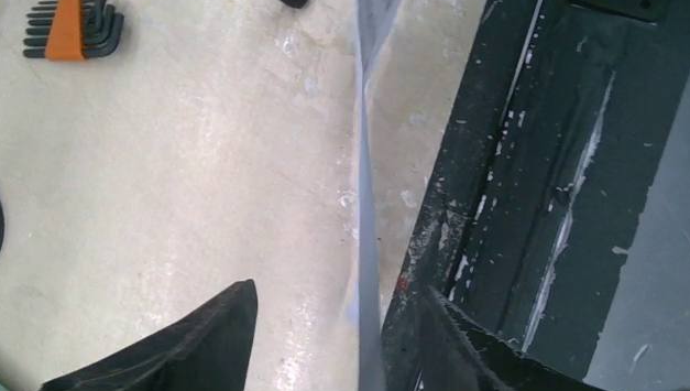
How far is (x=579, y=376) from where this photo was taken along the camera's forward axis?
329mm

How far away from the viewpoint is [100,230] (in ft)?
1.181

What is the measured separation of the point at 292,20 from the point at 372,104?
0.085 m

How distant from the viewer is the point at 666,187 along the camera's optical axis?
1.073 feet

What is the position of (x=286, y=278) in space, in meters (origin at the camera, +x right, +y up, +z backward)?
(-0.043, -0.061, -0.351)

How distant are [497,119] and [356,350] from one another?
199 millimetres

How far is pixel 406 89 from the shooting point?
0.348 meters

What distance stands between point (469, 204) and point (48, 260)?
1.044 ft

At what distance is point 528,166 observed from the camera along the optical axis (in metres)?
0.338

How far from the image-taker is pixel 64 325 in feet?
1.183

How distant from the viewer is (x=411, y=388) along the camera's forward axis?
0.343m

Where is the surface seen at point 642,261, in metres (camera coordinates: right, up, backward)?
(0.211, -0.047, -0.327)

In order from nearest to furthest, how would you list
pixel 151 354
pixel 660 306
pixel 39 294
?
pixel 151 354 < pixel 660 306 < pixel 39 294

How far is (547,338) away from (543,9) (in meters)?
0.237

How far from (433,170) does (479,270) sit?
0.080m

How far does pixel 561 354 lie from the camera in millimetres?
330

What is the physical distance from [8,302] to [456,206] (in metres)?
0.346

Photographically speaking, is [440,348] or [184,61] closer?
[440,348]

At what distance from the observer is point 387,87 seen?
1.146 feet

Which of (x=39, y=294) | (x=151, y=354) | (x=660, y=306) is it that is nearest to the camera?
(x=151, y=354)

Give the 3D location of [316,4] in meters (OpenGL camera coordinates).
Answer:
(-0.021, 0.139, -0.353)

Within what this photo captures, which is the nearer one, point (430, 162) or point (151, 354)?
point (151, 354)
